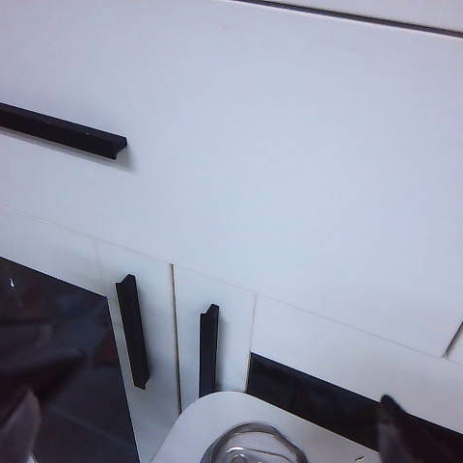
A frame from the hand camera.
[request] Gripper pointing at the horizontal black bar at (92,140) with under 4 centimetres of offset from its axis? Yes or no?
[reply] No.
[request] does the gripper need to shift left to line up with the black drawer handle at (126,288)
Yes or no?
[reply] Yes.
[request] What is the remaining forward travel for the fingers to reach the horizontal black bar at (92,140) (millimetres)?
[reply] About 194 millimetres.
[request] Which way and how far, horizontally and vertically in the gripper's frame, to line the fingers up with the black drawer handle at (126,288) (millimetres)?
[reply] 92 millimetres left, 144 millimetres down.
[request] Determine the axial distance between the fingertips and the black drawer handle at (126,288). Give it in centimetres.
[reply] About 21.3 centimetres.
